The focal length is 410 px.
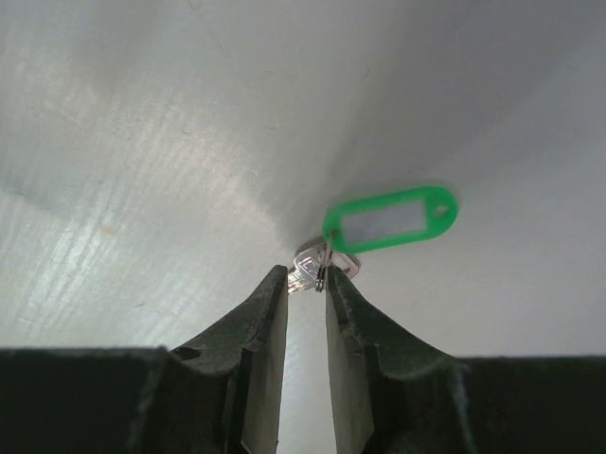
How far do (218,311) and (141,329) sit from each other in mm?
39

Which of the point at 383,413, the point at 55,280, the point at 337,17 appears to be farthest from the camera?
the point at 55,280

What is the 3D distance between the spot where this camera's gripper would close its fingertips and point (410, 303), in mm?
57

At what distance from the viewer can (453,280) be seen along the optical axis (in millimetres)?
169

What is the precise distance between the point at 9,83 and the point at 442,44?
12.7 cm

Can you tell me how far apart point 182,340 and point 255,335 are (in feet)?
0.407

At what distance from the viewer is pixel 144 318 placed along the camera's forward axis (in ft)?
0.601

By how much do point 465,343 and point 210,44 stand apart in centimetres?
17.1

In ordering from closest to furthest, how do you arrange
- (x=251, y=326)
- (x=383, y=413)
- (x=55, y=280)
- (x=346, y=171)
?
(x=383, y=413), (x=251, y=326), (x=346, y=171), (x=55, y=280)

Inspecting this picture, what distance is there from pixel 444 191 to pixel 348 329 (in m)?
0.076

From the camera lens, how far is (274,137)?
0.429 ft

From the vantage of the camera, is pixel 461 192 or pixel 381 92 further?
pixel 461 192

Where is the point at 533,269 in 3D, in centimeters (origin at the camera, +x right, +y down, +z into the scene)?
(9.5, 1.7, 16.5)

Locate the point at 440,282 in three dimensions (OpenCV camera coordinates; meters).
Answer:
(0.058, 0.023, 0.170)

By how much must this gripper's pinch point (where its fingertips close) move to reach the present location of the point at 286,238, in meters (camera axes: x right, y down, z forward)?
(-0.007, -0.013, 0.006)

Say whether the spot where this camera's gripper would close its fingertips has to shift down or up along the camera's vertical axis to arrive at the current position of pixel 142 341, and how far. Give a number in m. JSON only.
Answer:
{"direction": "down", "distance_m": 0.037}

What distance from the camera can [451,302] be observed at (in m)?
0.177

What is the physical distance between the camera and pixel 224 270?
16.5 centimetres

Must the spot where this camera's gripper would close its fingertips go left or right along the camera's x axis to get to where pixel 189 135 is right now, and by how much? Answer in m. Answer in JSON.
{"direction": "left", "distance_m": 0.037}

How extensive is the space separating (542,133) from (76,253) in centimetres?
17.4

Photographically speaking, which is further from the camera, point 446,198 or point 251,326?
point 446,198

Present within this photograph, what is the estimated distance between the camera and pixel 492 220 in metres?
0.150

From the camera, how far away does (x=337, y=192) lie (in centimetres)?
14.3

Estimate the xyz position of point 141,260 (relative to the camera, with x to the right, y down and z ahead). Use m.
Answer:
(-0.064, 0.013, 0.162)

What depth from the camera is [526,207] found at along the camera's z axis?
0.147 meters

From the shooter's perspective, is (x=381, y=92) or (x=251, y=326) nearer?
(x=251, y=326)

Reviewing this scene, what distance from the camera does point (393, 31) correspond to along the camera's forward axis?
0.367 feet
